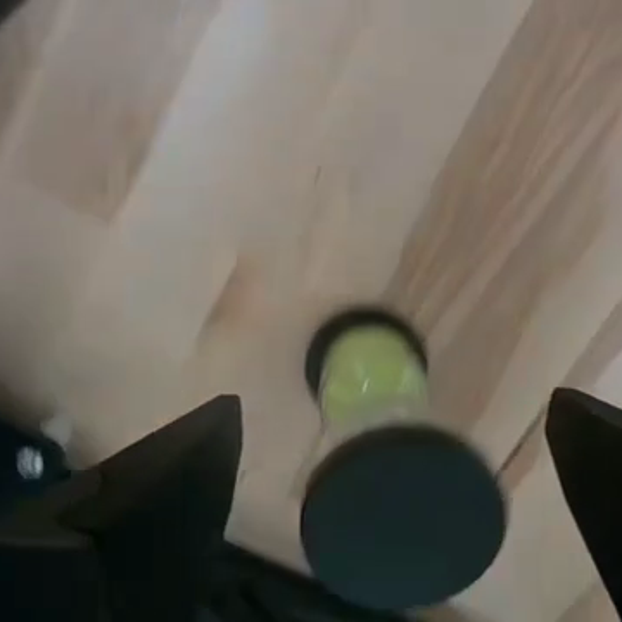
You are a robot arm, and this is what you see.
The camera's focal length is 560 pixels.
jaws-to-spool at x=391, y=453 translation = Left 0.1 inches / down 0.5 inches / forward 0.2 inches.
